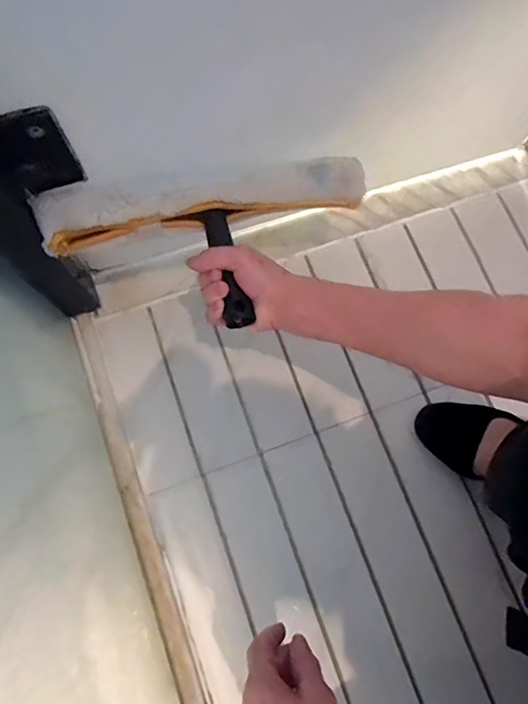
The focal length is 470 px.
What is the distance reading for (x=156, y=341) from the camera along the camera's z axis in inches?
25.78

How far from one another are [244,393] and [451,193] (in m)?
0.426

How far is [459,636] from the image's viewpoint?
1.864 ft

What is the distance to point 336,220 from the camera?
693 mm

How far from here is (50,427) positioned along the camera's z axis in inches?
21.45

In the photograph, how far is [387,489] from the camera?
2.002ft

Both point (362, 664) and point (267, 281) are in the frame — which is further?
point (362, 664)

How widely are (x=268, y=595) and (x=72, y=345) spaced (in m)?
0.400

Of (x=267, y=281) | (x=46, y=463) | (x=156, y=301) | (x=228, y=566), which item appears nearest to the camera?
(x=267, y=281)

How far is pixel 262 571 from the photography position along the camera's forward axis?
58.3cm

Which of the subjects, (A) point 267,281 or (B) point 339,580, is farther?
(B) point 339,580

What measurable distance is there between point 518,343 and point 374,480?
330 mm

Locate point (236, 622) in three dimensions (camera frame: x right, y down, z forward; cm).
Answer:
(-3.3, 32.3, 56.6)

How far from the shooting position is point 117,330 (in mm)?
652

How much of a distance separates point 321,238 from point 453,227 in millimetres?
195

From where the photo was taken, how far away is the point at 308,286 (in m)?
0.433

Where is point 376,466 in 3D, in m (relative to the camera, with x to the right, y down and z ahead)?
(0.146, 0.149, 0.616)

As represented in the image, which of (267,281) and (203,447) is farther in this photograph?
(203,447)

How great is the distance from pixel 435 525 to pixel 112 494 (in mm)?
403

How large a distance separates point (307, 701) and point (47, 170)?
0.496m

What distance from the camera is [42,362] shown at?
0.567 meters

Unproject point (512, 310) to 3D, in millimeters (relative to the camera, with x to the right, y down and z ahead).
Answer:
(177, -30, 337)

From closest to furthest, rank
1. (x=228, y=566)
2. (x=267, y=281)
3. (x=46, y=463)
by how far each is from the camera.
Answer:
1. (x=267, y=281)
2. (x=46, y=463)
3. (x=228, y=566)
